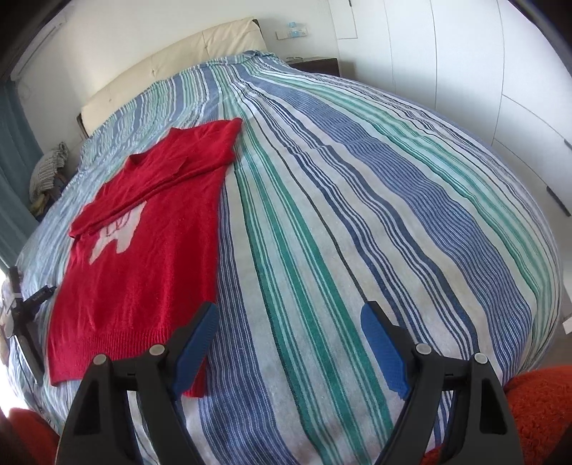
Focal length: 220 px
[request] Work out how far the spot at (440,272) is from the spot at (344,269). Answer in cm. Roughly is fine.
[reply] 7
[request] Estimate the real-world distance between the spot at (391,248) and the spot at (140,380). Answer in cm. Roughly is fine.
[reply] 16
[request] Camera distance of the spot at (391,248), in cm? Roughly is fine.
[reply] 15
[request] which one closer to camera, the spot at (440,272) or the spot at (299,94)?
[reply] spot at (440,272)
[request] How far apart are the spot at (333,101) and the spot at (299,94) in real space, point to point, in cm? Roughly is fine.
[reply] 10
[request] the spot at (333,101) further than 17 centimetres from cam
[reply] Yes
